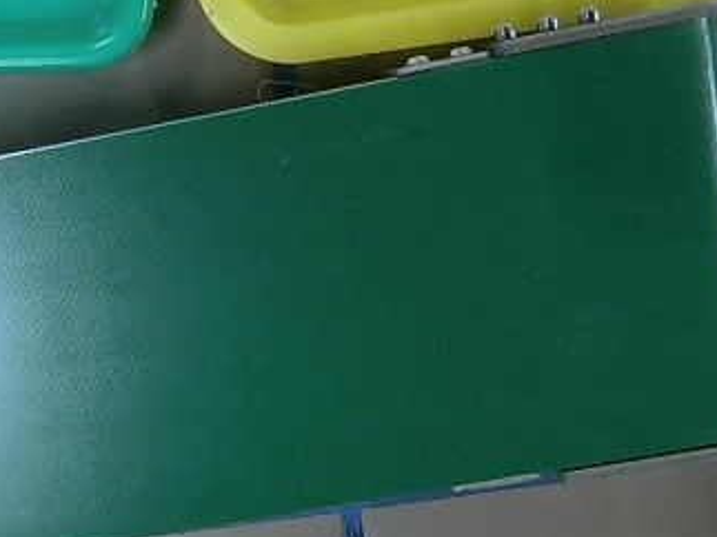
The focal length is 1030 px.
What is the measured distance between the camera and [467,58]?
1.183ft

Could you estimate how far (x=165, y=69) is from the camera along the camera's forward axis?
1.378 feet

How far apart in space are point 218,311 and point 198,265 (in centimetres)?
1.8

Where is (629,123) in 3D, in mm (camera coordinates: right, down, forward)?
(92, -50, 367)

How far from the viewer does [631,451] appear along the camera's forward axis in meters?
0.385

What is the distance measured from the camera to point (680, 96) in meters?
0.367

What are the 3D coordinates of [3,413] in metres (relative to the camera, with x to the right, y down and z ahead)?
(-0.131, 0.054, 0.370)

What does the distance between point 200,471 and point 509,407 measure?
0.115 meters

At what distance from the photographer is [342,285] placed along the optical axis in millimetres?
370

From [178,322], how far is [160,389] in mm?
26

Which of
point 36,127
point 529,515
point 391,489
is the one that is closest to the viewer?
point 391,489

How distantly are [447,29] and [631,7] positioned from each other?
69 mm

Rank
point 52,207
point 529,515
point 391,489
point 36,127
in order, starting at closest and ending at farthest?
point 52,207
point 391,489
point 36,127
point 529,515

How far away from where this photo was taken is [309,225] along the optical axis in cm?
36.6

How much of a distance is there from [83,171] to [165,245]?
0.128 ft

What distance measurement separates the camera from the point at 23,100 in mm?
418

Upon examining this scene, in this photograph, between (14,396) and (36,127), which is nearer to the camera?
(14,396)

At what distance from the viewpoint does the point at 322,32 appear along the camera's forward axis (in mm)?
391

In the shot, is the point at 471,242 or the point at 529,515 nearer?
the point at 471,242

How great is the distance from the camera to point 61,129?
1.382 feet

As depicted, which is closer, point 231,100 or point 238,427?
point 238,427

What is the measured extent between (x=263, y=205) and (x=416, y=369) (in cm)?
8.1

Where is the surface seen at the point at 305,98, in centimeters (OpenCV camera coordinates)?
(-1.9, -5.9, 35.9)
